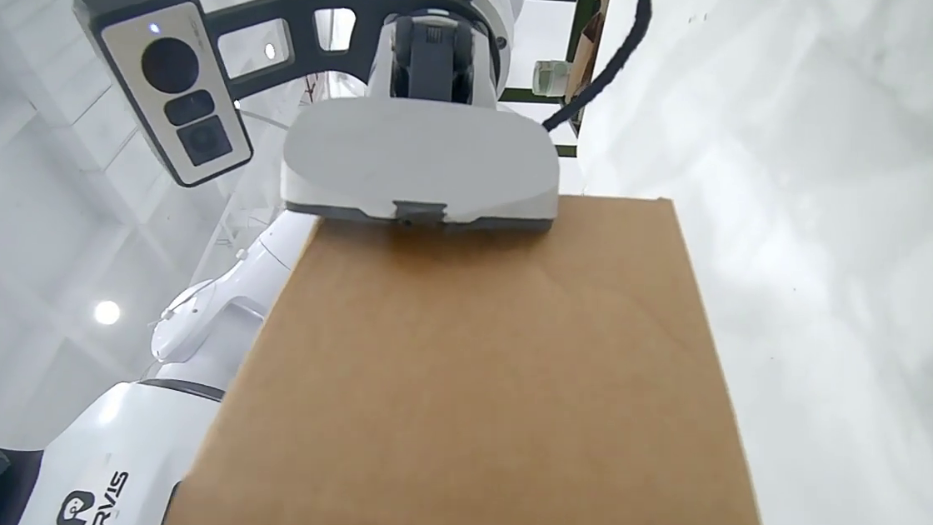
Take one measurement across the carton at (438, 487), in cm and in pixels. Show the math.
Actual size ≈ 8.0 cm
Endpoints: (179, 487), (751, 487)
Apparent size = 751 - 179 = 572 px
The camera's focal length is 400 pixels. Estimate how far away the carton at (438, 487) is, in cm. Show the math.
Distance = focal length · actual size / apparent size = 400 · 8.0 / 572 = 5.6 cm
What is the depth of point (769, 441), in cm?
24.9
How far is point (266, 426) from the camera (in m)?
0.057
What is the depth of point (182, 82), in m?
0.133
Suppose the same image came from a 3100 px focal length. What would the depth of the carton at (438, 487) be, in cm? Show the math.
Distance = focal length · actual size / apparent size = 3100 · 8.0 / 572 = 43.4 cm
